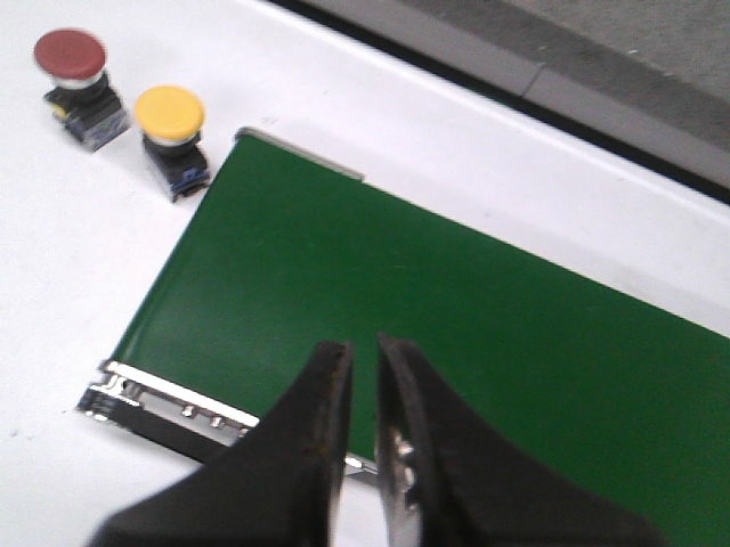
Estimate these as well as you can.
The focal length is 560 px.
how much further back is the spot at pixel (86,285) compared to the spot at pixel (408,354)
23.0cm
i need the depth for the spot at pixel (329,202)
32.4cm
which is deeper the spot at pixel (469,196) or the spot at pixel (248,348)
the spot at pixel (469,196)
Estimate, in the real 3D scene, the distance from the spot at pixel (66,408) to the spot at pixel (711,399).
36.5cm
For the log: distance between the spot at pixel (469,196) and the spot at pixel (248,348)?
22.6cm
